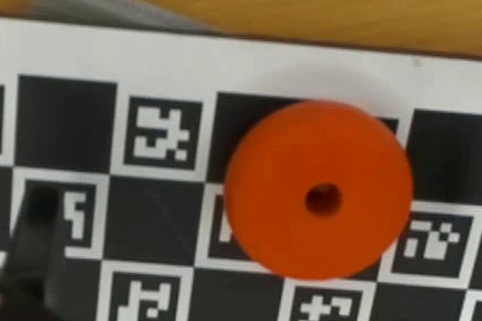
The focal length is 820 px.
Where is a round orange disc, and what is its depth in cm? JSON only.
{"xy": [293, 167], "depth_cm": 15.9}
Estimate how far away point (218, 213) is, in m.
0.173
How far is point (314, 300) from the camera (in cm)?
17.9
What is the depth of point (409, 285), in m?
0.178
